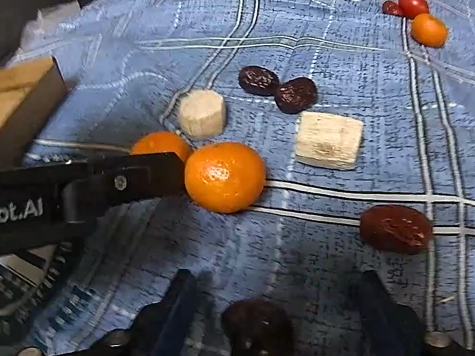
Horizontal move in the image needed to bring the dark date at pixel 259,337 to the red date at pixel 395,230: right.
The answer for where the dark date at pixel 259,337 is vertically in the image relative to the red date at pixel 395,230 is down.
